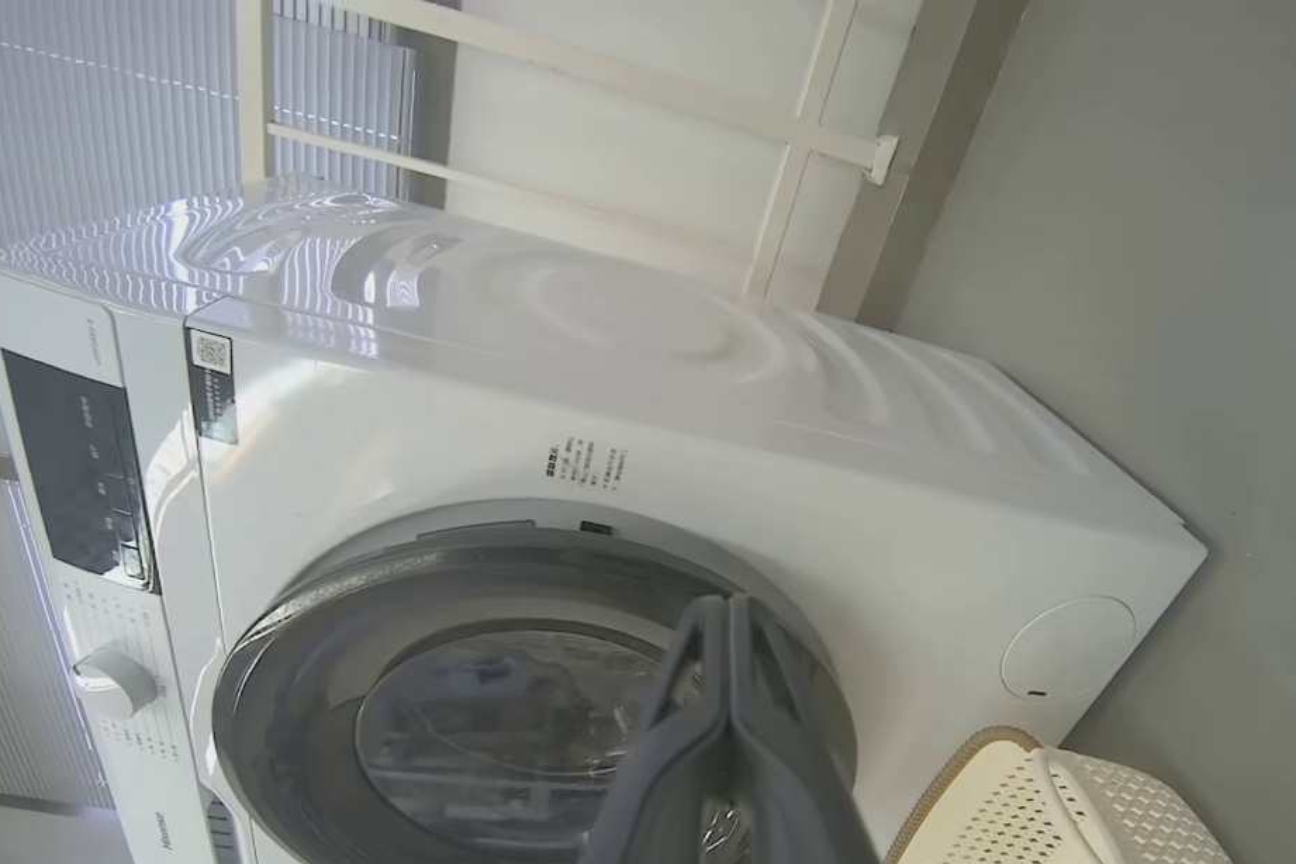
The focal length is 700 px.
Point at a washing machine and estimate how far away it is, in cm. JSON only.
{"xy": [415, 441], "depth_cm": 37.6}
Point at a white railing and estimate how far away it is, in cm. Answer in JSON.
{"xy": [809, 138], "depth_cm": 100.0}
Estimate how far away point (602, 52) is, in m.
0.95
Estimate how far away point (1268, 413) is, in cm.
47.2
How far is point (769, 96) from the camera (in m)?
0.99
